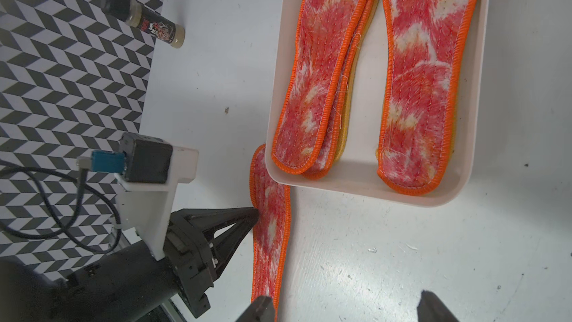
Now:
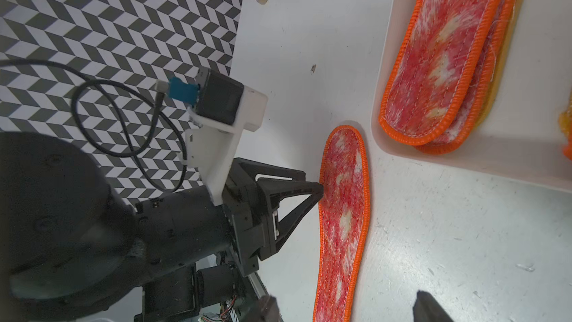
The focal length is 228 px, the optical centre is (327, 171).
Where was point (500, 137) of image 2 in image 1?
[351, 164]
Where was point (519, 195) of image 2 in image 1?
[365, 202]
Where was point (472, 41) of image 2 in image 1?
[325, 103]
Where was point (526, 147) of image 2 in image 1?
[363, 171]
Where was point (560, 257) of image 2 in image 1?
[387, 239]
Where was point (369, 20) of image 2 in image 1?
[267, 77]
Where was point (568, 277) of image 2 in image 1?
[392, 251]
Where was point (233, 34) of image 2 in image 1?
[148, 70]
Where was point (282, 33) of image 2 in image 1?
[197, 77]
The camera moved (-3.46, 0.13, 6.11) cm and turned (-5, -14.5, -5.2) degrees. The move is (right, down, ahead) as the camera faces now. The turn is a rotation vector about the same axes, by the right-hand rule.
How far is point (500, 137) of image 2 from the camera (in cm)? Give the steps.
In image 1: (351, 164)
Lens distortion: small
Corrected for the turn = (351, 164) rotated by (5, 14.5, 5.2) degrees = (414, 148)
Disparity in x = 414 - 500 = -86 px
Pixels from centre = 414 - 327 = 87 px
Depth = (focal length × move right - pixels from centre × move ahead) / disparity = (228 × (-3.46) - 87 × 6.11) / (-86) = (-788.88 - 531.57) / (-86) = -1320.45 / (-86) = 15.4 cm
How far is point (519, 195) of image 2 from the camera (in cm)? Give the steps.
In image 1: (365, 202)
Lens distortion: small
Corrected for the turn = (365, 202) rotated by (5, 14.5, 5.2) degrees = (425, 190)
Disparity in x = 425 - 519 = -94 px
Pixels from centre = 425 - 327 = 98 px
Depth = (focal length × move right - pixels from centre × move ahead) / disparity = (228 × (-3.46) - 98 × 6.11) / (-94) = (-788.88 - 598.78) / (-94) = -1387.66 / (-94) = 14.8 cm
